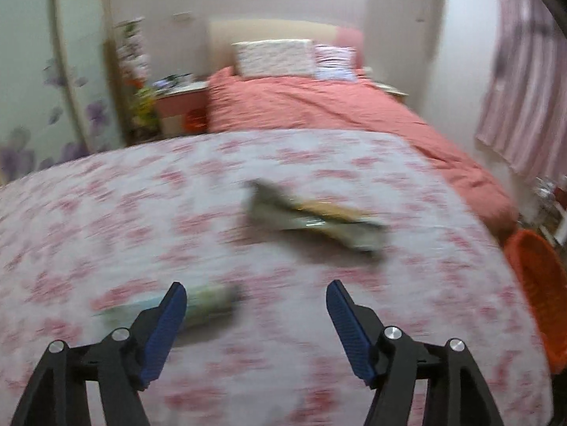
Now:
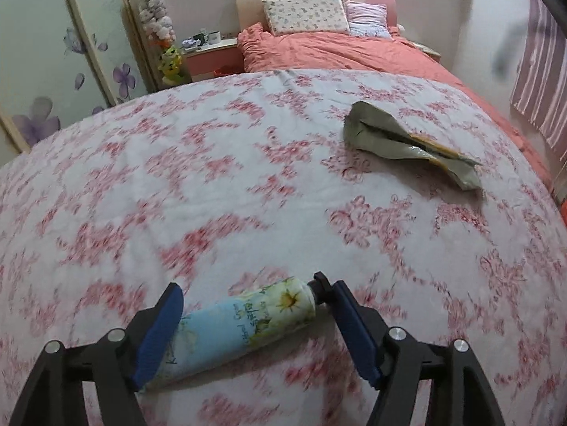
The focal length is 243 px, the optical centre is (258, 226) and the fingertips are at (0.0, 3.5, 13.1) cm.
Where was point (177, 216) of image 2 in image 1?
[106, 275]
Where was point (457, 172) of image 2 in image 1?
[351, 236]
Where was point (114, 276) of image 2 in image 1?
[62, 316]
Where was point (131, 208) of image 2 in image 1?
[77, 264]
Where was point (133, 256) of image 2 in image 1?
[75, 302]
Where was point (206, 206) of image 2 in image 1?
[126, 269]
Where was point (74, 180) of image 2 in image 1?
[38, 231]
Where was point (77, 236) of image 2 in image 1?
[37, 280]
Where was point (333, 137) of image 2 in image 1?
[238, 208]
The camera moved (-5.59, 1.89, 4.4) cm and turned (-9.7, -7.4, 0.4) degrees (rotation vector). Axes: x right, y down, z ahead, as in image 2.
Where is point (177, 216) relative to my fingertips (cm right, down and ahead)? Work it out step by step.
Same point in image 1: (106, 275)
Lens distortion: too large to triangulate
Depth by eye ≈ 16.2 cm
Right of the camera ≈ -5.6 cm
Down from the camera ≈ -0.7 cm
Offset = (right, down, depth) − fingertips = (-5.6, -0.7, 16.2) − (0.0, 3.5, 13.1) = (-5.6, -4.2, 3.1) cm
Between the fingers? no
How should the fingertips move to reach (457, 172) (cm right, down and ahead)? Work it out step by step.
Same point in image 1: (351, 236)
Lens distortion: too large to triangulate
Depth by eye ≈ 14.3 cm
Right of the camera ≈ 16.2 cm
Down from the camera ≈ -4.4 cm
Offset = (right, down, depth) − fingertips = (16.2, -4.4, 14.3) − (0.0, 3.5, 13.1) = (16.2, -7.9, 1.2) cm
Between the fingers? no
